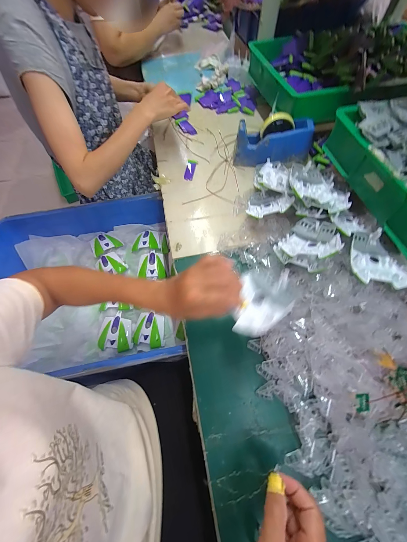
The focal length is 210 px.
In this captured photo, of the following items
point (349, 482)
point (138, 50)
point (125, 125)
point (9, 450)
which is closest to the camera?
point (9, 450)

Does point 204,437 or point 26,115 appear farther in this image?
point 26,115

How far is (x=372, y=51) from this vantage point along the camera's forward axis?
1.876 feet

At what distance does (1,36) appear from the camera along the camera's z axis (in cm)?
36.5

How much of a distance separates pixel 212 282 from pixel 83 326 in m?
0.487

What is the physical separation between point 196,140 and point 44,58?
0.389 metres

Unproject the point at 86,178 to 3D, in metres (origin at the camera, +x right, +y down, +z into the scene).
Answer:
(-0.276, -0.218, 0.486)

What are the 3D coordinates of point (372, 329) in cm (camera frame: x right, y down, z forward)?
(26.7, 9.2, 32.5)

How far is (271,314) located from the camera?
27.1 centimetres

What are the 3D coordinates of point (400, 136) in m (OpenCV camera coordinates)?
(0.342, -0.234, 0.359)

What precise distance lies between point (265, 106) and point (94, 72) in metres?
0.548

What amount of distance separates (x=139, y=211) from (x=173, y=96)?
31.9 cm

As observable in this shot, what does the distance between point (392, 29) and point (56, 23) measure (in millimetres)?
922

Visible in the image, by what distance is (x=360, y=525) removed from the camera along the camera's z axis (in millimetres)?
270

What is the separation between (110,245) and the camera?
0.690 meters

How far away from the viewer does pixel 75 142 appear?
47.1 centimetres

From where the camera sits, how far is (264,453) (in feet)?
1.032

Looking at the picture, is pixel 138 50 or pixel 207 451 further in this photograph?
pixel 138 50

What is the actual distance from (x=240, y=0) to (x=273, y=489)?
124.2 cm

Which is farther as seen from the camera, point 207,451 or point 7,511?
point 207,451

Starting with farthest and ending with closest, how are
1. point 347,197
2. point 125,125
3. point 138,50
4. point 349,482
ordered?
1. point 138,50
2. point 125,125
3. point 347,197
4. point 349,482

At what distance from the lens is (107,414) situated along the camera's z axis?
35.2cm

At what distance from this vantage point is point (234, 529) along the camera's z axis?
0.274 m
